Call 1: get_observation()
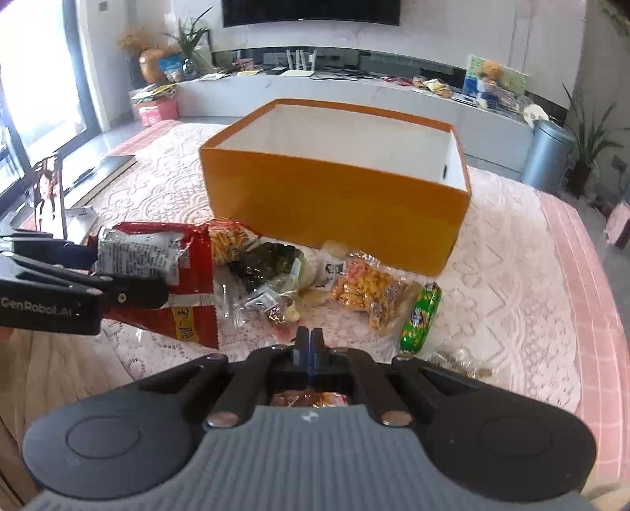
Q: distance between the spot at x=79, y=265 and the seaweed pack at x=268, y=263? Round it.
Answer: 7in
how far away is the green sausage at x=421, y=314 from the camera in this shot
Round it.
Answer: 10in
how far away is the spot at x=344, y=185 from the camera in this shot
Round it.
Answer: 11in
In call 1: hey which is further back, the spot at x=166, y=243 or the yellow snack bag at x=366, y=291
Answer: the yellow snack bag at x=366, y=291
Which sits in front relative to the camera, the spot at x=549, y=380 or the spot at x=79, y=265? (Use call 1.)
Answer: the spot at x=79, y=265
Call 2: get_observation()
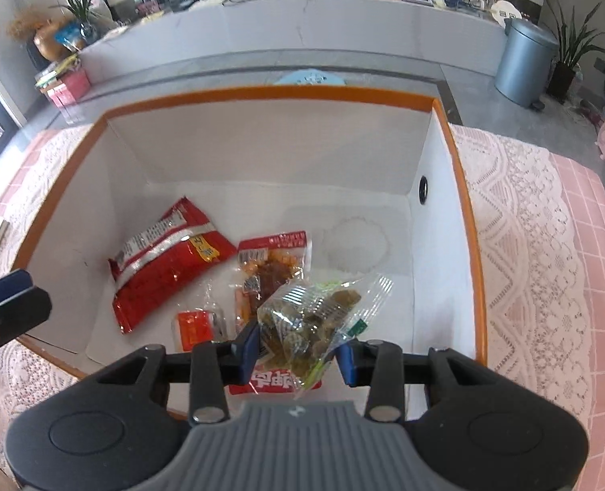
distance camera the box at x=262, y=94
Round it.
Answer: 8in
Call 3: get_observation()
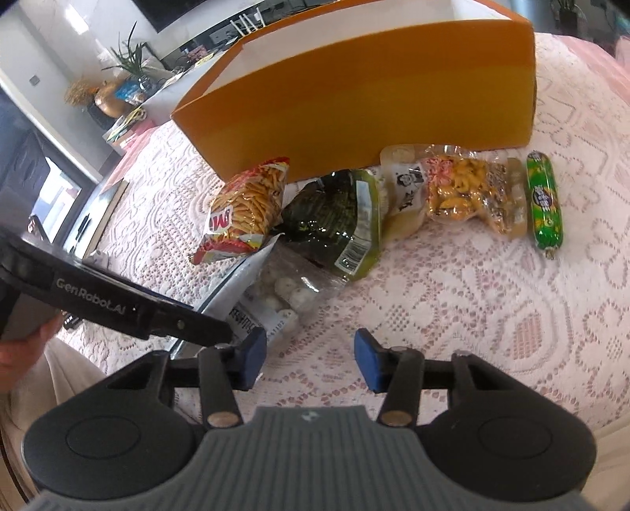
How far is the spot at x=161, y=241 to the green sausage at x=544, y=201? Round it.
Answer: 15in
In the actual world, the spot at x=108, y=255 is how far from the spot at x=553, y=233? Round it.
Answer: 20in
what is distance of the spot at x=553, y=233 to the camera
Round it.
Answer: 5in
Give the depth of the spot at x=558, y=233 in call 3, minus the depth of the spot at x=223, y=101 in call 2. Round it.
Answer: -3in
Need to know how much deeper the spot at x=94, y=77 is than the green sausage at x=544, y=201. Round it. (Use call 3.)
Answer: 55in
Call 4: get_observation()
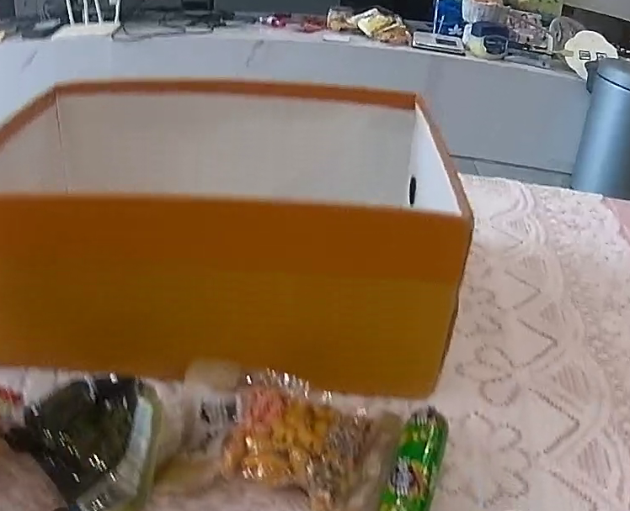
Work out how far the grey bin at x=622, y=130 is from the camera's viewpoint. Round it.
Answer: 59in
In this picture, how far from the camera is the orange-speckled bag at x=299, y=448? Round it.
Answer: 11in
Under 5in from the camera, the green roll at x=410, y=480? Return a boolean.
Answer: false
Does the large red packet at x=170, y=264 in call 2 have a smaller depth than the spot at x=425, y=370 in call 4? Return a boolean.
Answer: true
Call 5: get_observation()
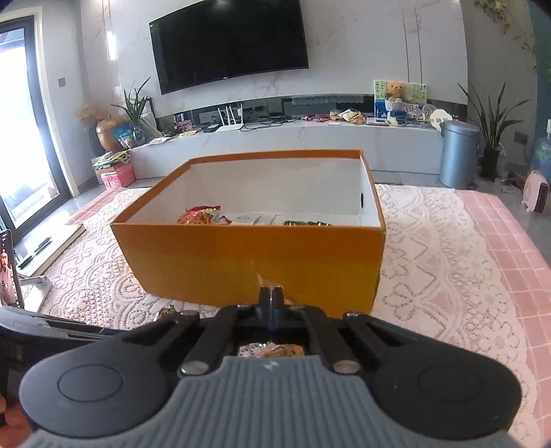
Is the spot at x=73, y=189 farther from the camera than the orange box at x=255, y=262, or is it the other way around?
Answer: the spot at x=73, y=189
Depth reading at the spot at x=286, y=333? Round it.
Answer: 3in
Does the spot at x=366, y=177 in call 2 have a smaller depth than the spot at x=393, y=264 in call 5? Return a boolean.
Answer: true
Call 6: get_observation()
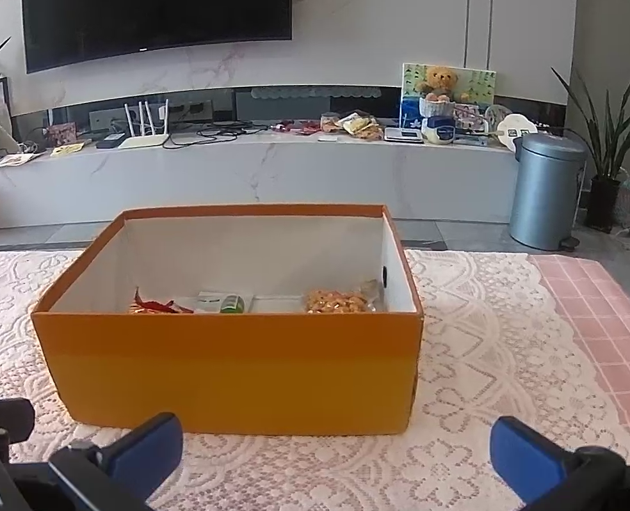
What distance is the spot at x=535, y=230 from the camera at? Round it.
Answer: 64in
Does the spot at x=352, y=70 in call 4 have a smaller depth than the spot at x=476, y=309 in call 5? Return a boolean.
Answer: false
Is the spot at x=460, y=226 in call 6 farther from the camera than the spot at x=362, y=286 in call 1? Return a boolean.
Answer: true
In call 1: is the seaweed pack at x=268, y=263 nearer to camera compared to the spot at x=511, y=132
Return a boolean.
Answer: true
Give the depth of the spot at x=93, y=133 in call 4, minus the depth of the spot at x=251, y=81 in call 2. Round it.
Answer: -26in
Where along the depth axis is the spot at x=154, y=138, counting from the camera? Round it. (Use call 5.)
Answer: 78in
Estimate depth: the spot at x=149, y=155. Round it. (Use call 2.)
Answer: 10in
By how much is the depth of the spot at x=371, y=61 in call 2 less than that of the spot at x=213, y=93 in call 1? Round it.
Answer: 23in
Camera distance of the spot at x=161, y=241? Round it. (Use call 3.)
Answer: 13in
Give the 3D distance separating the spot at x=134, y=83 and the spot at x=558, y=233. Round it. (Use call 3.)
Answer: 97in
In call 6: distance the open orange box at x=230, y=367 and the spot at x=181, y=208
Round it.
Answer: 9in
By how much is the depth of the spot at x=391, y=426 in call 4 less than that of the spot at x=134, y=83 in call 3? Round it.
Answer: 50in
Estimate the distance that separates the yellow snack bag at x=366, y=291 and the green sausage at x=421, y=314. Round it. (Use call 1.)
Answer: 2in
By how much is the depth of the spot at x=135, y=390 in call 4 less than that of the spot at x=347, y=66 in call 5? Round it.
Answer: 45in
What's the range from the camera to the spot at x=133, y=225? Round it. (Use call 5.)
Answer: 10in
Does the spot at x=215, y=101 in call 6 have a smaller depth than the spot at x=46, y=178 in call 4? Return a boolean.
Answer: false
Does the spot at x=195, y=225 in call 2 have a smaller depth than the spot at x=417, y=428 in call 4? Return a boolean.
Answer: true
